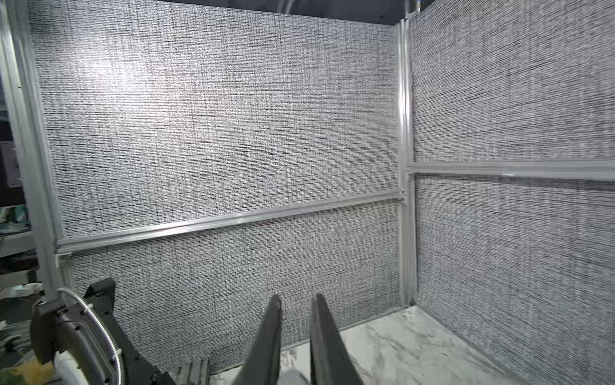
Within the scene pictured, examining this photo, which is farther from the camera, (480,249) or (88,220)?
(480,249)

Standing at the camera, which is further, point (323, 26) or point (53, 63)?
point (323, 26)

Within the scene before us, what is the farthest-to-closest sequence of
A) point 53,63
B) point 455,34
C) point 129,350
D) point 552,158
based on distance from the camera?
point 455,34, point 53,63, point 552,158, point 129,350

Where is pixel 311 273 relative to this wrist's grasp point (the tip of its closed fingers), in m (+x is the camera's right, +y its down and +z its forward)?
(0.039, 0.220, 0.632)

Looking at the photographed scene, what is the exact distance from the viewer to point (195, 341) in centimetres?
62.6

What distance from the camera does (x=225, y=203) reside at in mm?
627

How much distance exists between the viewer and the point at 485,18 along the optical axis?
20.58 inches

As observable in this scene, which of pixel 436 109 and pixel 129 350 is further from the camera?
pixel 436 109

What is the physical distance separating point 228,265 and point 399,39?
34.98 inches

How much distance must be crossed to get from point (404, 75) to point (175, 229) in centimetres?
84.9

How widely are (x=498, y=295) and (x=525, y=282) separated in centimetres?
7.9

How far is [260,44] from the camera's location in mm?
618

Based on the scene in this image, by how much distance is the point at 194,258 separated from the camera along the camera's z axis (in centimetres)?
61.1

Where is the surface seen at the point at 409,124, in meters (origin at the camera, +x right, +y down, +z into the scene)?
(0.386, -0.203, 0.752)

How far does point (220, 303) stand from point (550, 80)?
3.066ft

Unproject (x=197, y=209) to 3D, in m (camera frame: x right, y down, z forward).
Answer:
(-0.289, 0.060, 0.606)

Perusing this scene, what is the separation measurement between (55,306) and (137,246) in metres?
0.268

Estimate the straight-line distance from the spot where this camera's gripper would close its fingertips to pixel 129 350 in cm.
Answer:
35.3

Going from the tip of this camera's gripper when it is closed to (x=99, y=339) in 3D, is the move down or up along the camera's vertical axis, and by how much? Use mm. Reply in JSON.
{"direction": "down", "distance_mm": 145}

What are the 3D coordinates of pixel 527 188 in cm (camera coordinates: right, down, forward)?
(52.5, 0.3, 49.3)

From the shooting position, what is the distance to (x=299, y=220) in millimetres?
699

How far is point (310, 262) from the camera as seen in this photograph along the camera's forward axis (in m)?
0.723

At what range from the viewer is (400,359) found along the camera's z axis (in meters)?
0.575

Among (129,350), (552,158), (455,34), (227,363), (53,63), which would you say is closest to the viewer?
(129,350)

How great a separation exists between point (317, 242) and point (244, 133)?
1.312 ft

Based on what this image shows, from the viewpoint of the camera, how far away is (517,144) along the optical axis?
1.627 feet

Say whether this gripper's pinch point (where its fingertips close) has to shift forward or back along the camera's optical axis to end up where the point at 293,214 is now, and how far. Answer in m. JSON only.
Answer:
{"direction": "forward", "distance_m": 0.572}
